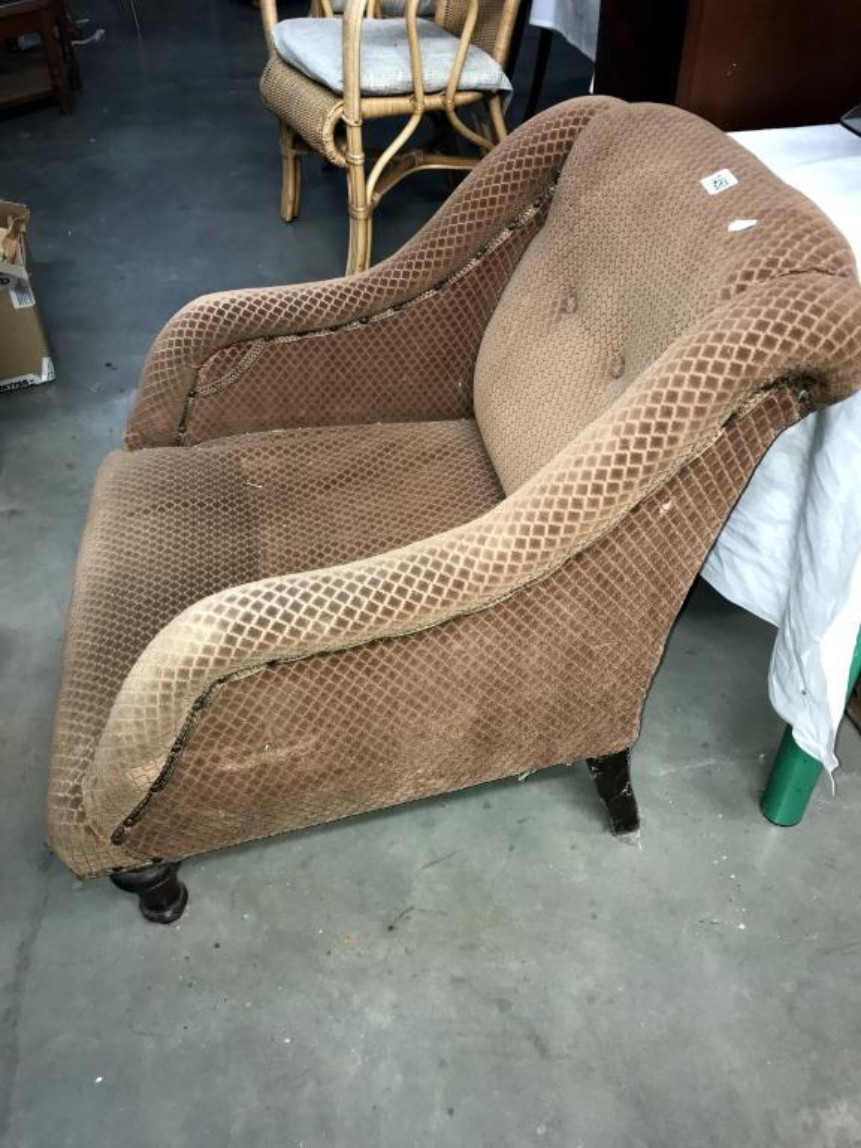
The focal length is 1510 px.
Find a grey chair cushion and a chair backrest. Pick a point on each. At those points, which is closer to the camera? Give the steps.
Grey chair cushion: pixel (383, 57), depth ≈ 262.6 cm
Chair backrest: pixel (633, 274), depth ≈ 159.8 cm
Depths: 159.8 < 262.6
Closer: chair backrest
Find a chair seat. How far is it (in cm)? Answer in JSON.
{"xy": [245, 534], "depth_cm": 171.4}
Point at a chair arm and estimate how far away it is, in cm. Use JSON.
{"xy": [328, 316], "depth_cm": 181.7}
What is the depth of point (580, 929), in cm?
172.9
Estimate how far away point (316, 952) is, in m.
1.71
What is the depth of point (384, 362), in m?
1.87
